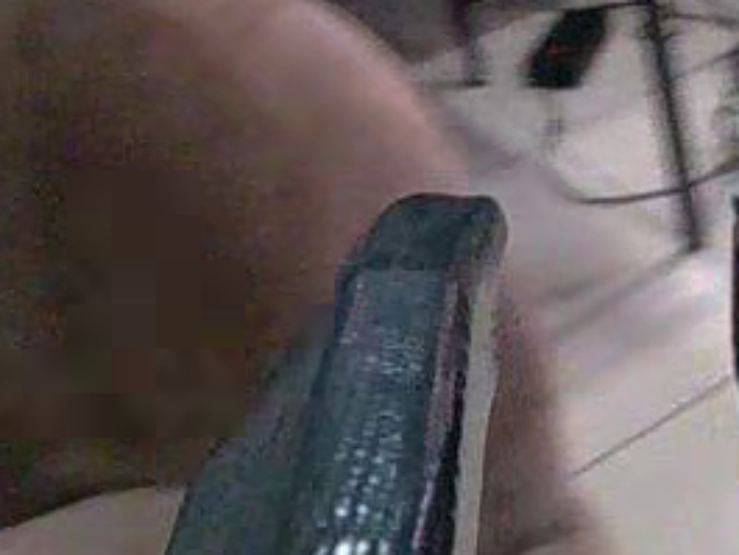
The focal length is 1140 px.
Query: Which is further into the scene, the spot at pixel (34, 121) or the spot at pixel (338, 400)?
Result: the spot at pixel (34, 121)
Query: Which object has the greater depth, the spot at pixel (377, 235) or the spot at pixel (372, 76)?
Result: the spot at pixel (372, 76)
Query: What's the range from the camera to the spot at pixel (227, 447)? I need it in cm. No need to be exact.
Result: about 7 centimeters
